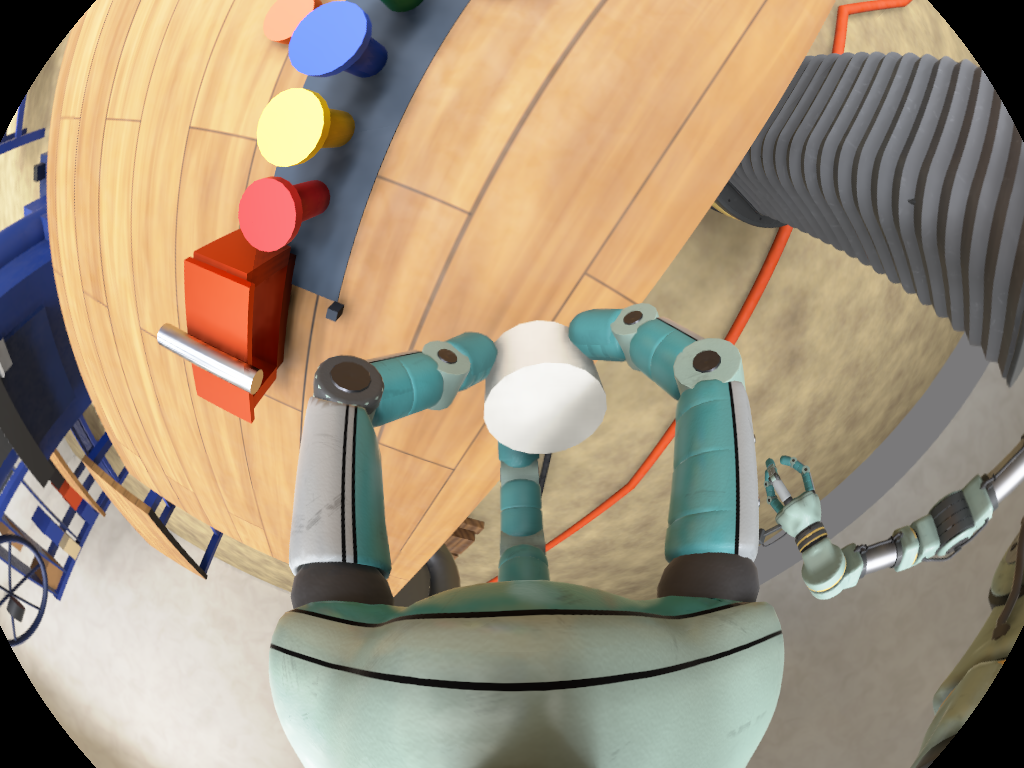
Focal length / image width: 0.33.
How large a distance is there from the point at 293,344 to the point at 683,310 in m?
1.248

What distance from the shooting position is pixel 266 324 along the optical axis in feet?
1.033

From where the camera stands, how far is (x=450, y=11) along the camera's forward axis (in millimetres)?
154

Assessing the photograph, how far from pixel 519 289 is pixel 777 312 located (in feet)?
4.687

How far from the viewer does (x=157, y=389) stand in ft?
1.297

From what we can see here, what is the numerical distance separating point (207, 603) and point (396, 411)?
6.332 m

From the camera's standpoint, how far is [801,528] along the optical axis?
0.391 meters

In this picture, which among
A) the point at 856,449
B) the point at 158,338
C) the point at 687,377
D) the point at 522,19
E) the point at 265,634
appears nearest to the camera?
the point at 687,377

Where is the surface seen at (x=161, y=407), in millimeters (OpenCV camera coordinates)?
(-703, 47, 423)

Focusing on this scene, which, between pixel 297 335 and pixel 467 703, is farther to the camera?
pixel 297 335

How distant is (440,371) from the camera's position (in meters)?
0.097

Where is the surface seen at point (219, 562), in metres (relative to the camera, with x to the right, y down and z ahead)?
(-4.675, 2.853, 3.484)

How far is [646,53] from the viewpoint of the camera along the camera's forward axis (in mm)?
176

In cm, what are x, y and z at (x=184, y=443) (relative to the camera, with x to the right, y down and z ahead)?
(-70.6, 12.8, 48.6)

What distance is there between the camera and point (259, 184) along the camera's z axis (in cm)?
17.3

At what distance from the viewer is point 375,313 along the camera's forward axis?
334mm

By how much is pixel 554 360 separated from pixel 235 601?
6.247 meters

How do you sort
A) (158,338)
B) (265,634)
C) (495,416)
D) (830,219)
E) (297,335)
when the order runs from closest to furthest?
(495,416) < (158,338) < (297,335) < (830,219) < (265,634)

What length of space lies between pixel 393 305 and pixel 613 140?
0.263 metres

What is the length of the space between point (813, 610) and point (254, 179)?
270.19 inches

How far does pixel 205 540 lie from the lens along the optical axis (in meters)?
3.043

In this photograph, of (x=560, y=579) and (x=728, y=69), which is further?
(x=560, y=579)

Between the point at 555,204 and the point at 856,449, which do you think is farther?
the point at 856,449
